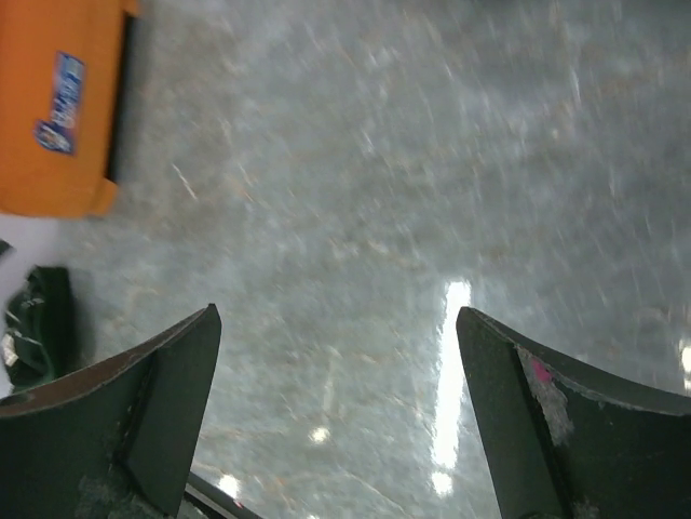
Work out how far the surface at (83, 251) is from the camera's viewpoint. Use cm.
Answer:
63.9cm
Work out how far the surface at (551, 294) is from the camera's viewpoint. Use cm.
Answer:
24.9cm
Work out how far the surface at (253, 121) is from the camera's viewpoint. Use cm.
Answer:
42.1cm
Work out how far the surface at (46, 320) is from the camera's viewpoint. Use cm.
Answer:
60.3cm
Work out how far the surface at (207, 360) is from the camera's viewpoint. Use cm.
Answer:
13.6cm
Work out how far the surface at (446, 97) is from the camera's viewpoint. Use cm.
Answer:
29.7cm
